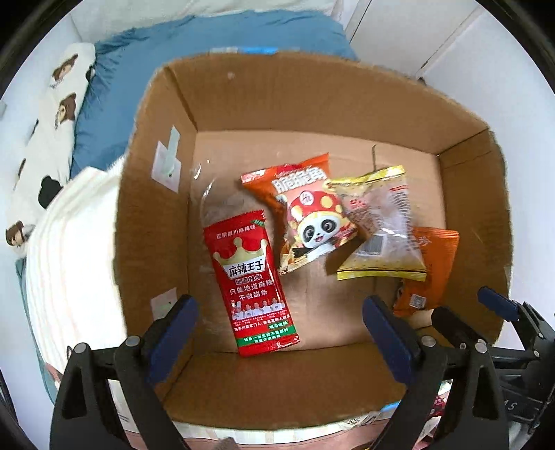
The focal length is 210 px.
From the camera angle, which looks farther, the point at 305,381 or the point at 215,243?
the point at 215,243

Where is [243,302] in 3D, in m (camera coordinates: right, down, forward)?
(-0.031, 0.070, 0.184)

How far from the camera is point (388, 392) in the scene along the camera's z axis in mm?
106

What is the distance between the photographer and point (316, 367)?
160 mm

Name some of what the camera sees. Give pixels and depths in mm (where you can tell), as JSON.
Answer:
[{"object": "blue blanket", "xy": [202, 33]}, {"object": "yellow-edged clear pack", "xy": [382, 225]}, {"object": "open cardboard box", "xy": [156, 215], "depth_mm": 135}, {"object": "bear-print pillow", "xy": [52, 114]}, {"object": "red spicy-strip packet", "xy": [252, 281], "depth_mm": 186}, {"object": "panda chips bag", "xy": [305, 215], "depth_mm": 174}]

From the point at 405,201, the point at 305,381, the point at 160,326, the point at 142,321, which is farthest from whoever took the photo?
the point at 405,201

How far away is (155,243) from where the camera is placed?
0.434 feet

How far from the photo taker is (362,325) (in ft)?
0.663

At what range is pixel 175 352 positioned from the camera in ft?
0.239

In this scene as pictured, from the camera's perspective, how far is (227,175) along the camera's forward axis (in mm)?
205

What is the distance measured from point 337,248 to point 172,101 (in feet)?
0.655

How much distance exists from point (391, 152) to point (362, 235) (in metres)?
0.120

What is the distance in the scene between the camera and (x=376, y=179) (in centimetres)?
19.5

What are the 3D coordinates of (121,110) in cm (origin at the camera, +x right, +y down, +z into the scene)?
(-54.1, -40.6, 51.4)

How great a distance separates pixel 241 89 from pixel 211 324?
221mm

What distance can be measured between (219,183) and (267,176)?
0.055 m

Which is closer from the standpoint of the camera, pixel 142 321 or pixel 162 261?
pixel 142 321

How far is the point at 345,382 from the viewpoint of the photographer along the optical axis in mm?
131
